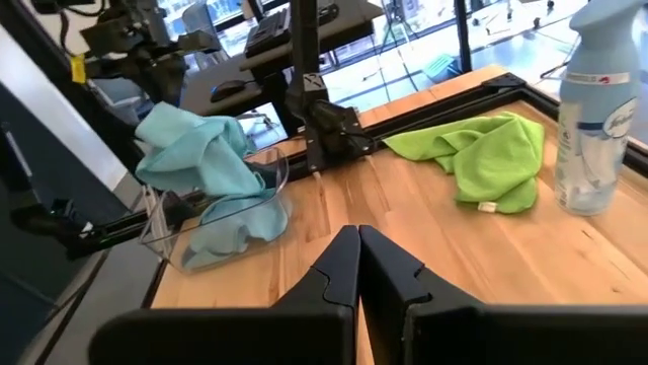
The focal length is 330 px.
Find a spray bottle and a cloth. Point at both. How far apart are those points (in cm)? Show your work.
Spray bottle: at (599, 87), depth ≈ 29.9 cm
Cloth: at (200, 145), depth ≈ 43.5 cm
Gap across the image ≈ 42.2 cm
Depth gap = 43.5 - 29.9 = 13.6 cm
Distance = √(gap across the image² + depth gap²) = √(42.2² + 13.6²) = 44.3 cm
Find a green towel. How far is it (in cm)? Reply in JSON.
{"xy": [484, 148], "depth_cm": 49.8}
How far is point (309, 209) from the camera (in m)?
0.59
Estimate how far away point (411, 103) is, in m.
0.75
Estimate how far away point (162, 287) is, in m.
0.56
